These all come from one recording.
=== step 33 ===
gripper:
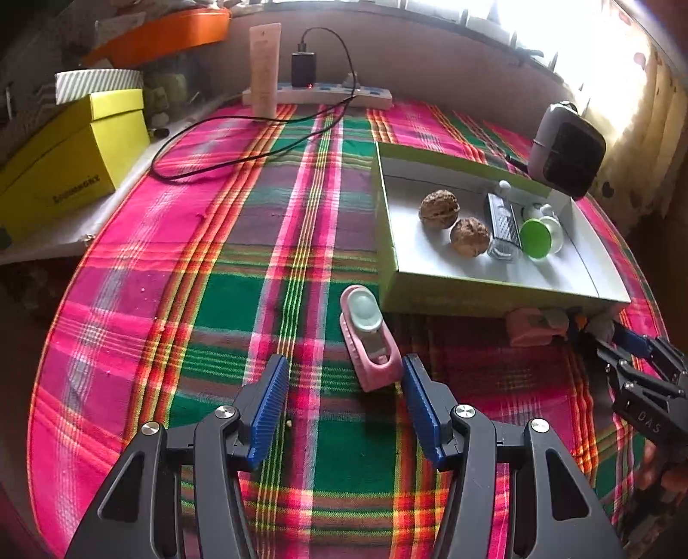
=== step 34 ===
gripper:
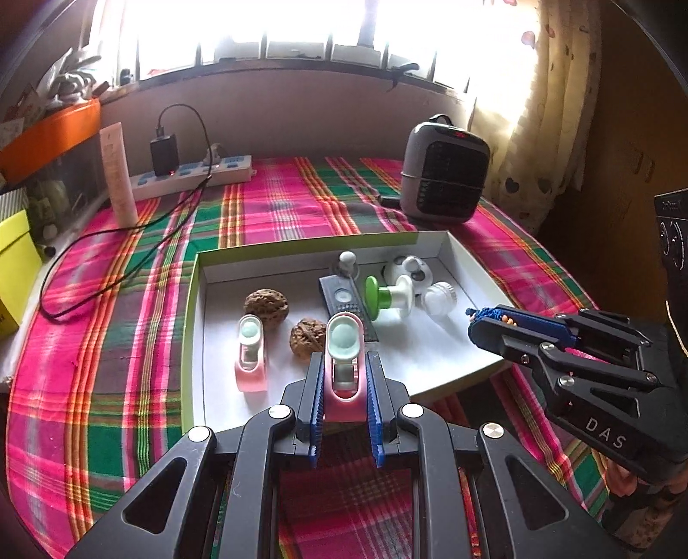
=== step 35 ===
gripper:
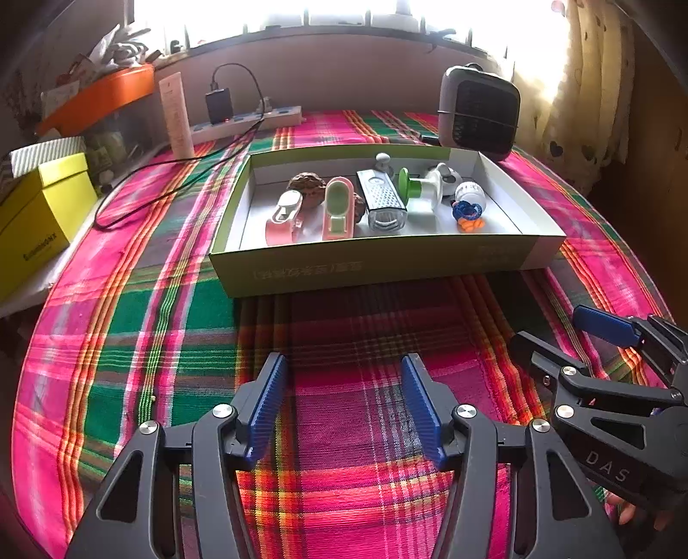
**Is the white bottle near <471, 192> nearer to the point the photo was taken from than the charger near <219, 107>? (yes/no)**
Yes.

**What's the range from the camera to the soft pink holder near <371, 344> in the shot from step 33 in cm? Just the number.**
11.9

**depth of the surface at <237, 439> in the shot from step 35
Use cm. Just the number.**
6.7

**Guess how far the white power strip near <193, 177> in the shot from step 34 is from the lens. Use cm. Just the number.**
33.8

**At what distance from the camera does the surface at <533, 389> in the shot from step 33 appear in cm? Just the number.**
12.5

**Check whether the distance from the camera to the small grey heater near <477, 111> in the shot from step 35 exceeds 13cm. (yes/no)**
Yes.

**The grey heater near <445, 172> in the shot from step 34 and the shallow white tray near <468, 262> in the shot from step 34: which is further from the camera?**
grey heater

